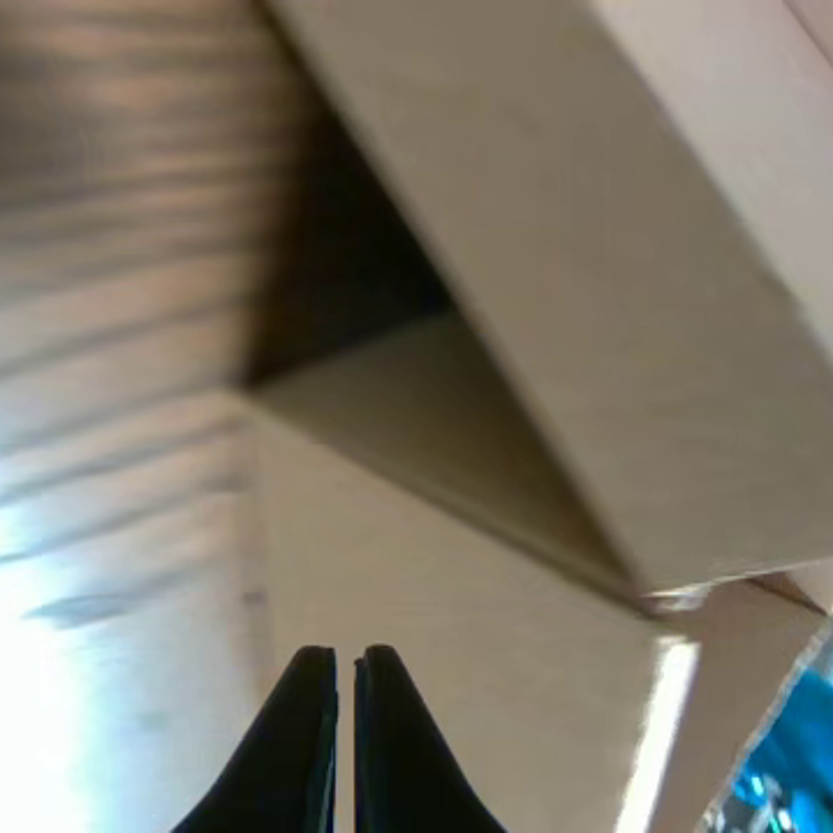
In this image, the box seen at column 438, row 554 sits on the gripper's right.
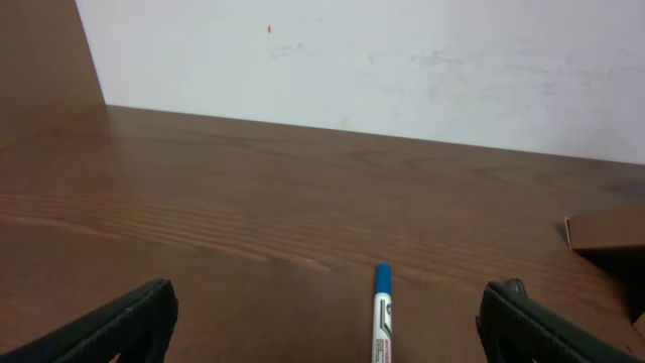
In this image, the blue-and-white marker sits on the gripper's right.
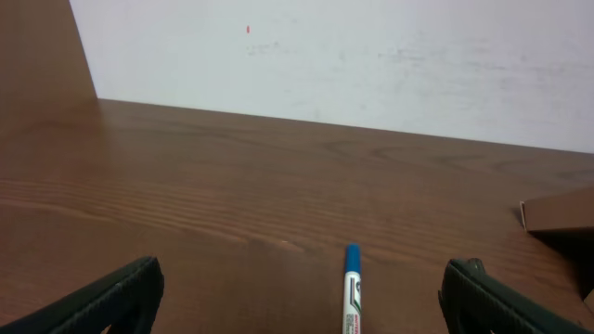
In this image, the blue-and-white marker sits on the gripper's right.
